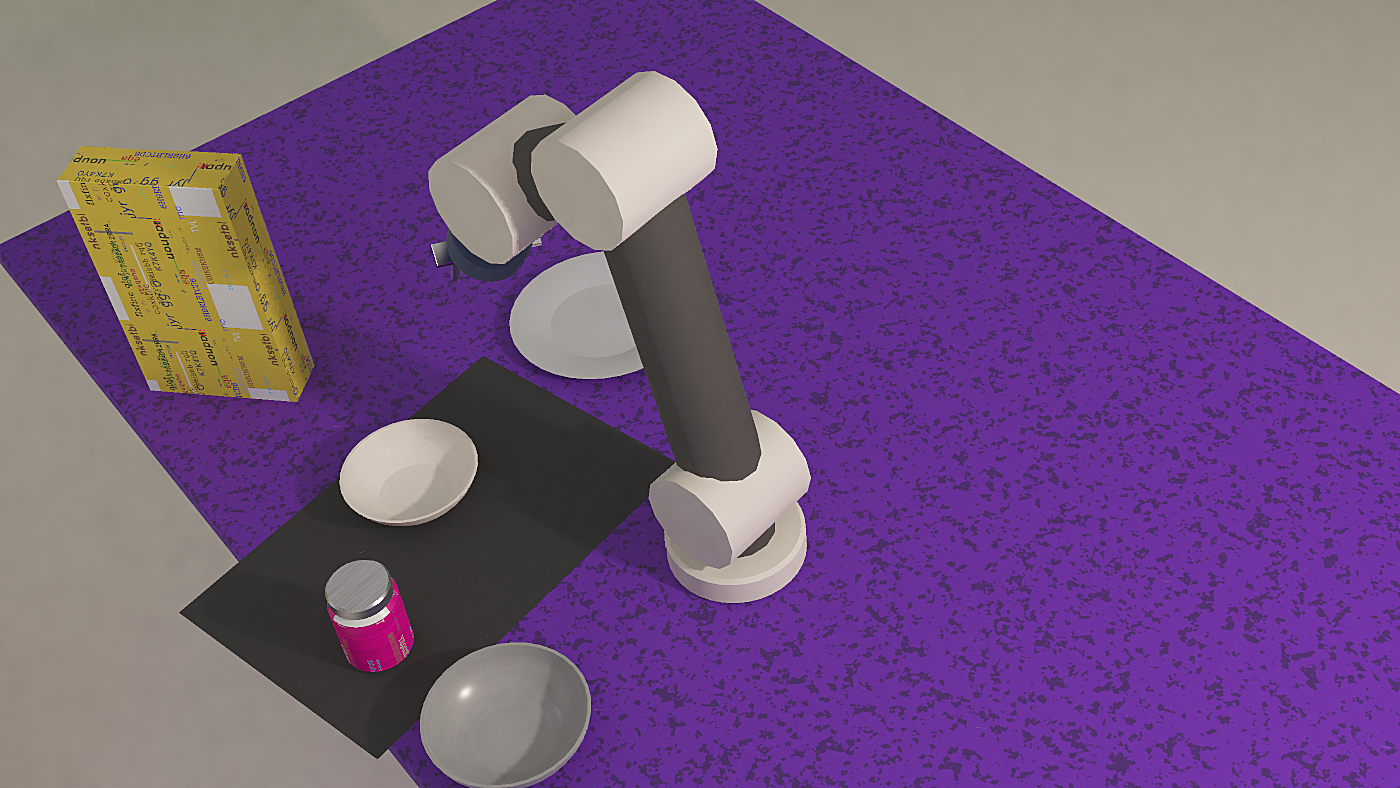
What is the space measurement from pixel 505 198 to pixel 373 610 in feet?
1.301

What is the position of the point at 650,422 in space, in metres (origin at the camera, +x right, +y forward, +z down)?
(-0.051, 1.803, 0.029)

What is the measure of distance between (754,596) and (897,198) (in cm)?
60.2

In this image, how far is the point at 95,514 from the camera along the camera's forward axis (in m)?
2.980

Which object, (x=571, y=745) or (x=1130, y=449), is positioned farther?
(x=1130, y=449)

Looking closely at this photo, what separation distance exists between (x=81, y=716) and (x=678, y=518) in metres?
1.487

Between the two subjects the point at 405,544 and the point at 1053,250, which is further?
the point at 1053,250

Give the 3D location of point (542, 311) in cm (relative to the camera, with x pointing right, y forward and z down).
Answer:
(-17.4, 192.4, -9.1)

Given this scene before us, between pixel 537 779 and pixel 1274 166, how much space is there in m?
2.369

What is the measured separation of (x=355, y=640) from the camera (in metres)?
1.570

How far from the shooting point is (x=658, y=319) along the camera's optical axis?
1450mm

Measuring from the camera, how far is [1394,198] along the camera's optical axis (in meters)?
3.246

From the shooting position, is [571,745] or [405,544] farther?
[405,544]

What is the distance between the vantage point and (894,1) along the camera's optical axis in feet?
12.620

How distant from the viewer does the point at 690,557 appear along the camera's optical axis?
1.627 meters

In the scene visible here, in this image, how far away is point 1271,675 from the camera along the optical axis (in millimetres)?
1522

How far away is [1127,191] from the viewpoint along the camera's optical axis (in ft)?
10.919
